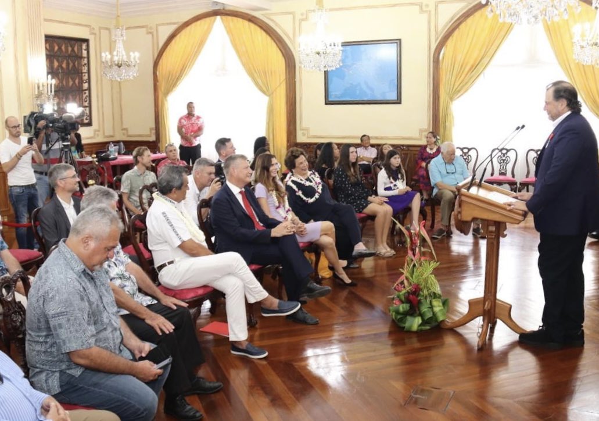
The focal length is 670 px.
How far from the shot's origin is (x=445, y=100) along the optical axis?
9.52 meters

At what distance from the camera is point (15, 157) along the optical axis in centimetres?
616

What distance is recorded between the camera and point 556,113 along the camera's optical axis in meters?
3.84

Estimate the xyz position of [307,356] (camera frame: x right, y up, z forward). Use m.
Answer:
(0.04, -0.84, 3.90)

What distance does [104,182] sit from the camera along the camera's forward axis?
323 inches

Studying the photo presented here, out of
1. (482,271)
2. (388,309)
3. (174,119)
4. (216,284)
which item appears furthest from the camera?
(174,119)

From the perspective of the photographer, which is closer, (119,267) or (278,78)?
(119,267)

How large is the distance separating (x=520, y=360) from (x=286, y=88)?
7.47 meters

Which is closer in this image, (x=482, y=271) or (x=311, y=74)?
(x=482, y=271)

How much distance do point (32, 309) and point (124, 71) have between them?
8.23 m

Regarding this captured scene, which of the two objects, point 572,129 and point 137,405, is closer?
point 137,405

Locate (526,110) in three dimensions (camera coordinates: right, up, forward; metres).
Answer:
(3.10, 1.37, 9.19)

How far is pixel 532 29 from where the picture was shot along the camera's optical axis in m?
9.05

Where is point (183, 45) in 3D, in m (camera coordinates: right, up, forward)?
(-1.95, 2.77, 11.30)

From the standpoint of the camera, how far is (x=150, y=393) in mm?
2584

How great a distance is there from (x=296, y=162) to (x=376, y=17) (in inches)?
191

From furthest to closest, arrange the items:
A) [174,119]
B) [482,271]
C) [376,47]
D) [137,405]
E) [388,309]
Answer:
[174,119] > [376,47] > [482,271] > [388,309] > [137,405]

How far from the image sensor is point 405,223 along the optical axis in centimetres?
803

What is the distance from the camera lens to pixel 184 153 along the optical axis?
10555 mm

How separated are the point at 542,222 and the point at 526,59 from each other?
597 centimetres

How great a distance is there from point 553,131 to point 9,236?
242 inches

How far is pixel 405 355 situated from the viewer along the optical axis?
3914 mm

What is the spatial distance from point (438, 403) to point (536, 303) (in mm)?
1891
